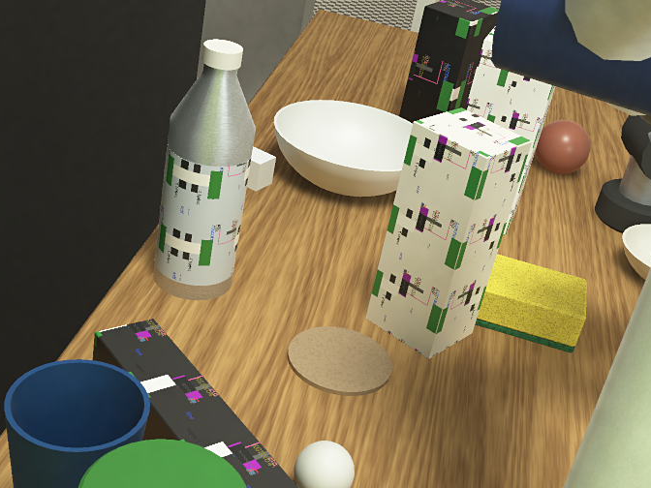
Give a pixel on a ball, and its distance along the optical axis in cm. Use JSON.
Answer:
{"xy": [324, 467], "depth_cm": 61.5}

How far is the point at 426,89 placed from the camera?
1171mm

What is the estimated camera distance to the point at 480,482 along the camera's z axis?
0.681 m

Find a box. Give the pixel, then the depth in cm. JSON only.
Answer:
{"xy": [446, 57], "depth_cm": 114.3}

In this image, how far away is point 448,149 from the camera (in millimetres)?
727

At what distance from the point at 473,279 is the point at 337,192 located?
0.847 feet

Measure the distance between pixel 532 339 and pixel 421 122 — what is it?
23.4 centimetres

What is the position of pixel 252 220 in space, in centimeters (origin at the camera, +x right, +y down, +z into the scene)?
(-7.2, -2.3, 94.8)

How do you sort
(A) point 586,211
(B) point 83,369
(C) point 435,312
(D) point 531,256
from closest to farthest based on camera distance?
(B) point 83,369 < (C) point 435,312 < (D) point 531,256 < (A) point 586,211

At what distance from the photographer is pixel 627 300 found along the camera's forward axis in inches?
37.20

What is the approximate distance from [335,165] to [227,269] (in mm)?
203

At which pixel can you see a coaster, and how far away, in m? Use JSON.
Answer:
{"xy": [339, 361], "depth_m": 0.767}

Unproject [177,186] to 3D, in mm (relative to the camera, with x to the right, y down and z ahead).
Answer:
(-117, -46, 765)

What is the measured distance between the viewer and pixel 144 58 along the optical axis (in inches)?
54.99

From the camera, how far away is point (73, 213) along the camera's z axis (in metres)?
1.261

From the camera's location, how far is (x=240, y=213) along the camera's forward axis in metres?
0.797

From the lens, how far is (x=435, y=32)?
3.738 ft

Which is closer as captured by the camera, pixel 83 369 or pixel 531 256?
pixel 83 369

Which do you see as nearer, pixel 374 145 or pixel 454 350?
pixel 454 350

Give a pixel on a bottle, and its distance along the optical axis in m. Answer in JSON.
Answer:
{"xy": [205, 180], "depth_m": 0.755}

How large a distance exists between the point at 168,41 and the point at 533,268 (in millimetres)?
817
